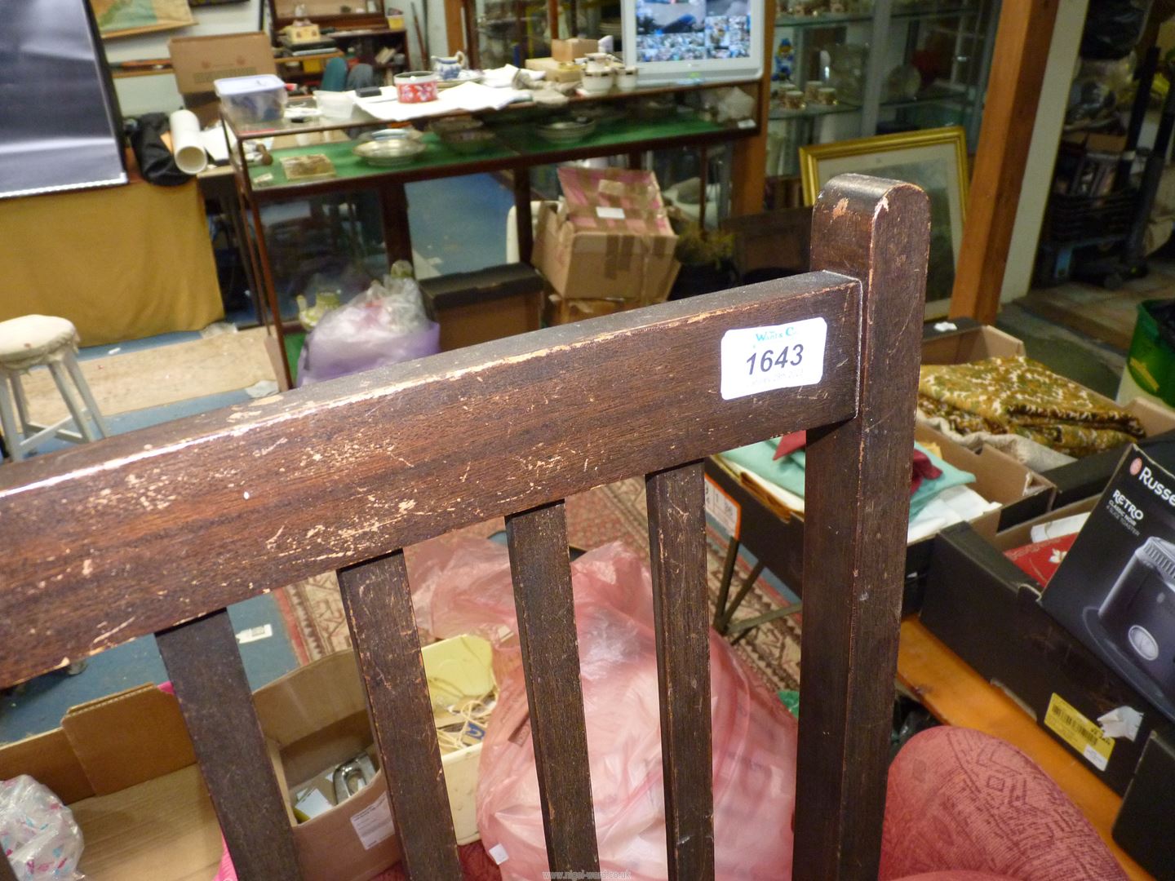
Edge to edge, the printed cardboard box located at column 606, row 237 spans 0.42 m.
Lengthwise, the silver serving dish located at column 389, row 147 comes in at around 0.19 m.
